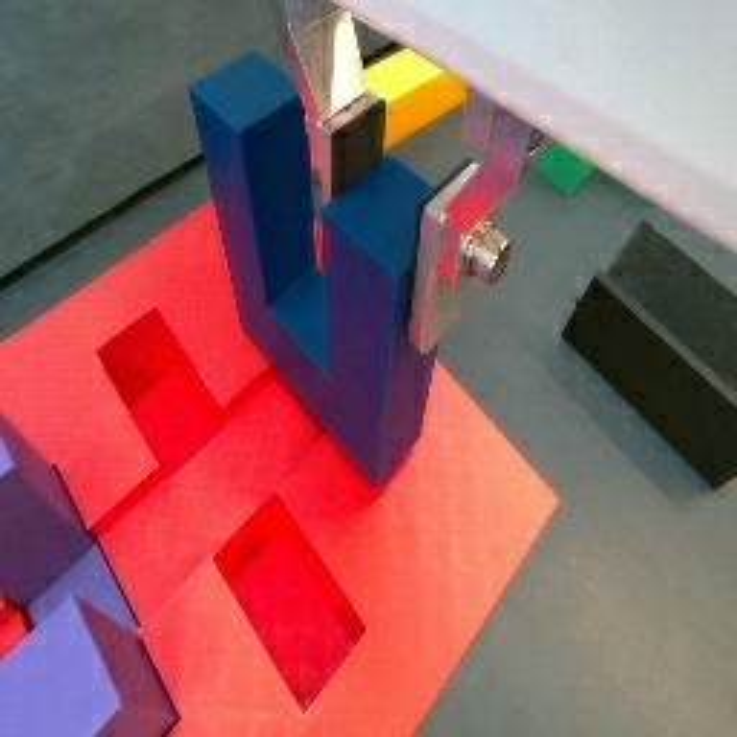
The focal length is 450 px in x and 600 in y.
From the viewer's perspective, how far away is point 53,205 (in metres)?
0.308

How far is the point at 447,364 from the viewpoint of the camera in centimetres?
30.6

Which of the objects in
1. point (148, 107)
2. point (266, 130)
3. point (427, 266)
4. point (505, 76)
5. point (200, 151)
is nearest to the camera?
point (505, 76)

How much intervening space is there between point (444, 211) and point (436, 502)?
124 millimetres

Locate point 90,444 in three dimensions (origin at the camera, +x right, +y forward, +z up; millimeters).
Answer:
(-124, 207, -25)

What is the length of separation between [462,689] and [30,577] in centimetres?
19.8

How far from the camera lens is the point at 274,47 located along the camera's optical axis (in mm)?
385

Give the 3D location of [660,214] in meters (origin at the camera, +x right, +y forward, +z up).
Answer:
(0.262, 0.389, 0.103)

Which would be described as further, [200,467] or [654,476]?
[654,476]

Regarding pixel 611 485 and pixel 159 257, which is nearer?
pixel 159 257

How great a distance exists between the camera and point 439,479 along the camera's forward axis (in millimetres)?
214

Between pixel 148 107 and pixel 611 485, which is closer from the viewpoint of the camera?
pixel 611 485

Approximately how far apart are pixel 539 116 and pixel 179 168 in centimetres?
35.5

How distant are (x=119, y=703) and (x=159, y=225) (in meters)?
0.276

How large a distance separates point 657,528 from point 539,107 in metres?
0.273

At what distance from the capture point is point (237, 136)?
15.3 cm

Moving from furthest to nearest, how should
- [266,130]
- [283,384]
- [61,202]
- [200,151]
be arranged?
[200,151] → [61,202] → [283,384] → [266,130]

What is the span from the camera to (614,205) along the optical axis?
388mm

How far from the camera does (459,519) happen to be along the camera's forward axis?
0.207 m

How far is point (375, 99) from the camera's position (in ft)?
0.444

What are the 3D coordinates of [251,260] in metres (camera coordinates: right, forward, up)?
(-0.046, 0.191, 0.035)

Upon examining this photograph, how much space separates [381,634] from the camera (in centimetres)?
18.4
